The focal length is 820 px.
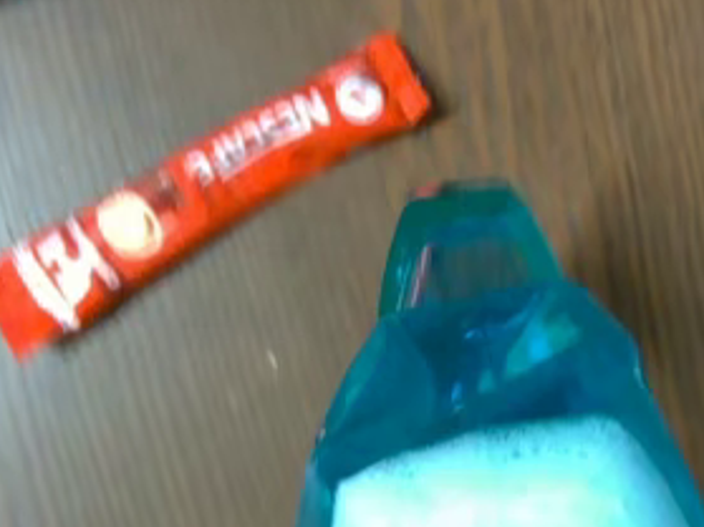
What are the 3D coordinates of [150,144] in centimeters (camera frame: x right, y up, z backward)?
(-6.3, 3.7, -28.3)

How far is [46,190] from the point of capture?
280 millimetres

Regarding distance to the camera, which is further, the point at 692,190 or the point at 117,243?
the point at 692,190

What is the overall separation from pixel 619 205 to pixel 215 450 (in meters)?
0.166

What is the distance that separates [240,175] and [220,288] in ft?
0.128

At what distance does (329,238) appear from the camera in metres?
0.286

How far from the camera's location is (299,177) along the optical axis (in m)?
0.278

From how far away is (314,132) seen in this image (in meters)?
0.273

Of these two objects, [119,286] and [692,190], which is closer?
[119,286]

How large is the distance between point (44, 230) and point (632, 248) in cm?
19.9

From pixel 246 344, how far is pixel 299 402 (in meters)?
0.026

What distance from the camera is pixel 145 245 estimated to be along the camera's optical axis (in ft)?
0.882

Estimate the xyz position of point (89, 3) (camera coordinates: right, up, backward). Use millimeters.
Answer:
(-80, 81, -282)

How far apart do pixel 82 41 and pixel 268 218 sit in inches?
3.07

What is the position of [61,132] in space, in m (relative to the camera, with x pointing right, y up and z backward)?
(-0.089, 0.040, -0.281)

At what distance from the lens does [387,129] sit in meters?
0.278

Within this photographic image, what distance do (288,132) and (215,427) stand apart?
100mm

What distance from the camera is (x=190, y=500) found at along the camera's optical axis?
0.281 meters

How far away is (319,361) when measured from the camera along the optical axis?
0.285 m

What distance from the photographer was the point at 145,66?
0.929ft
